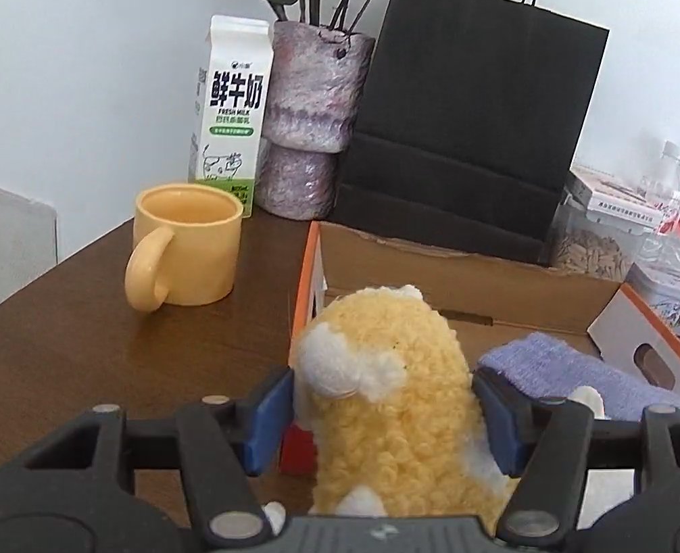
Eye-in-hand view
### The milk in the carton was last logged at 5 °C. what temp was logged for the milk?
It was logged at 5 °C.

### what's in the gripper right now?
a fuzzy yellow and white plush

### Point x=16, y=428 and the yellow mug at x=186, y=245: which of them is farther from the lens?
I think the yellow mug at x=186, y=245.

### Camera-to-black paper bag at x=470, y=127 range?
Roughly 0.541 metres from the viewpoint.

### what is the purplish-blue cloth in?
the open cardboard box

### Depth reading at the milk carton at x=230, y=113?
Its depth is about 0.536 metres.

### What distance separates the spot at x=670, y=347 from the camera?
The depth is 0.377 metres.

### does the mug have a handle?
Yes, the mug has a handle.

